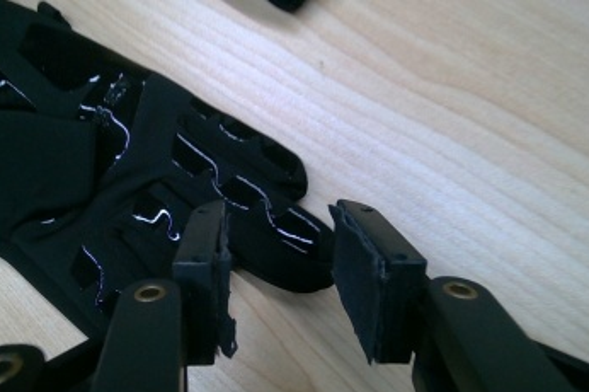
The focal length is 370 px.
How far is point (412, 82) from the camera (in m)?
0.154
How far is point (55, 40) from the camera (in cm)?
16.4
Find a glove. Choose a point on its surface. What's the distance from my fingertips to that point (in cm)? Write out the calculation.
Where the fingertips would meet: at (278, 225), depth ≈ 11.2 cm
Glove: at (60, 149), depth ≈ 14.6 cm
Forward = object depth − fingertip depth = 14.6 − 11.2 = 3.4 cm
Right of the fingertips ≈ -8.4 cm
Down from the fingertips ≈ -2.8 cm
Distance = √(forward² + right² + down²) = √(3.4² + (-8.4)² + (-2.8)²) = 9.5 cm
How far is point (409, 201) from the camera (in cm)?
14.0
